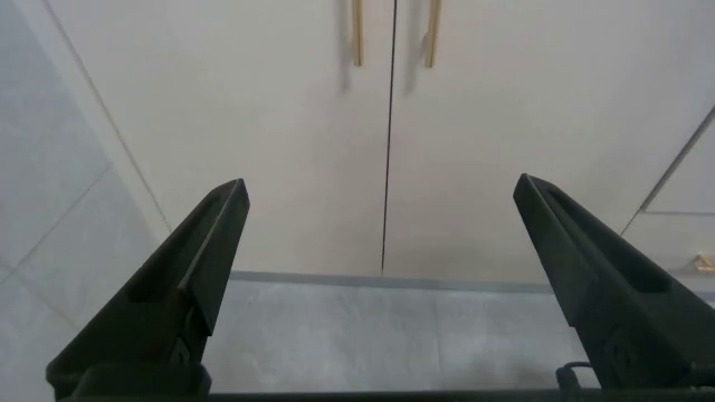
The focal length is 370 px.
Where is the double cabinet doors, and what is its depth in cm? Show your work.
Position in the image: (504, 134)
Edge pixels: (124, 141), (685, 141)
Apparent span = 685 - 124 = 561 px
Physical span ~ 75.5 cm
Depth = focal length * physical span / apparent span = 370 * 75.5 / 561 = 49.8 cm
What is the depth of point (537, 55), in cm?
40.7
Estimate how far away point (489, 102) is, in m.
0.447
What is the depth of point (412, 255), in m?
0.656
